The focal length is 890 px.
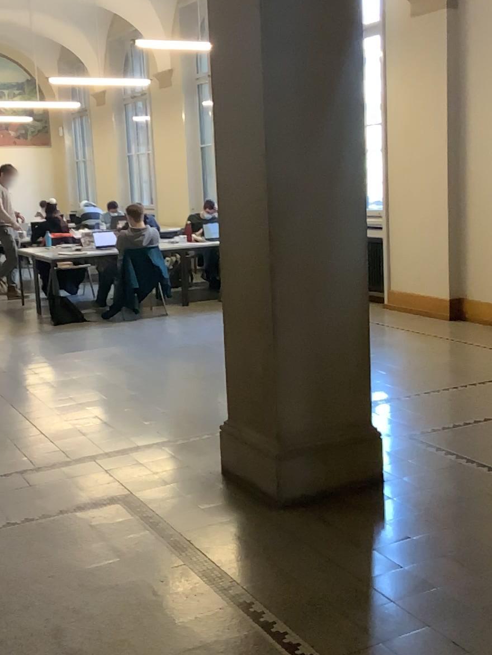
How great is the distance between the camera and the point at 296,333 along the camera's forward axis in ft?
13.7

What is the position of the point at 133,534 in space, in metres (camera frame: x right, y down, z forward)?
(-0.49, 0.90, 3.93)

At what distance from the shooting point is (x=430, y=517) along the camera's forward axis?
155 inches

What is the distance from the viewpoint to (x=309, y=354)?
13.7 ft

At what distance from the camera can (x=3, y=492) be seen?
14.8 ft

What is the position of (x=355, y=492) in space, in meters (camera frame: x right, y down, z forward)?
(0.52, 0.79, 4.29)

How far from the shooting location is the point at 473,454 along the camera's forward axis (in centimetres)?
466

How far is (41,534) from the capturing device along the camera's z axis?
3974 millimetres

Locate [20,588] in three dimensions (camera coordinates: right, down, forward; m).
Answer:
(-0.87, 1.00, 3.46)

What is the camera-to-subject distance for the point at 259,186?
4041 mm

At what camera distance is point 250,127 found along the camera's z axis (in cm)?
395

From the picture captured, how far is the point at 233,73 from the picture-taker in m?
3.93

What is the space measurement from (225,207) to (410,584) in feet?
6.03
